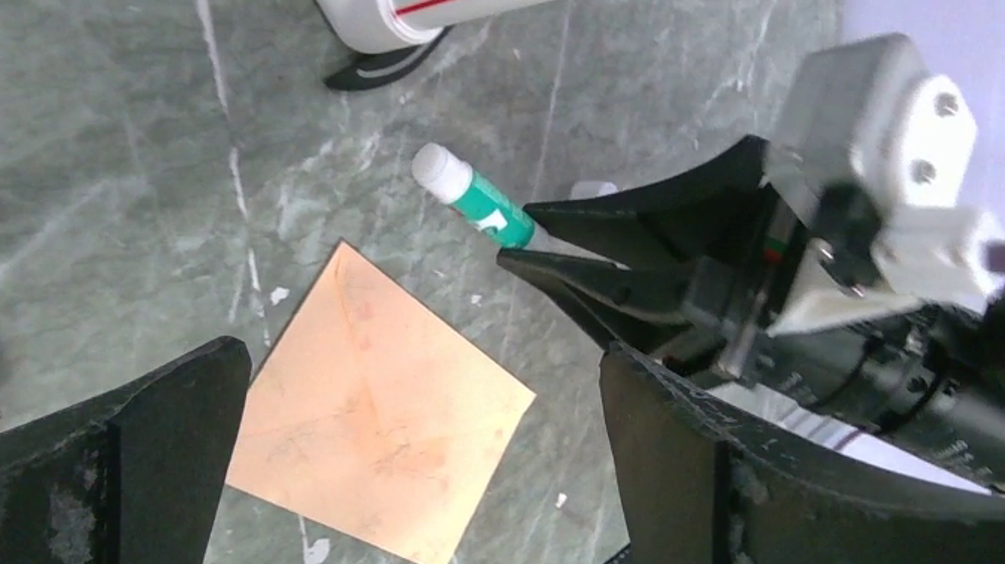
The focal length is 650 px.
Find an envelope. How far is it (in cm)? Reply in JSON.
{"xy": [386, 406], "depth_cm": 31.3}
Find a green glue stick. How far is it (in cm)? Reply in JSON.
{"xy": [447, 175], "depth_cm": 25.8}
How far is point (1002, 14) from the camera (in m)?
0.56
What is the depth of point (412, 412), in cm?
32.4
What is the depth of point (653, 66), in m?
0.42
